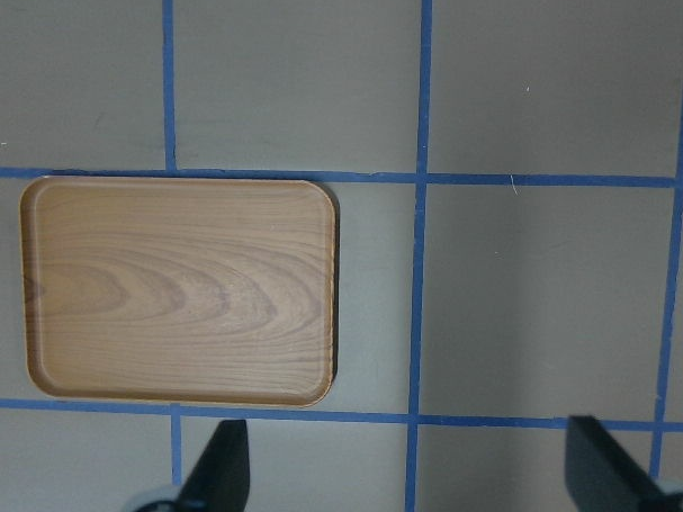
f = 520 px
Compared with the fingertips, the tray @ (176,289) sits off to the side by 19.9cm left.
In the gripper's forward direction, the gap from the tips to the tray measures 35.7cm.
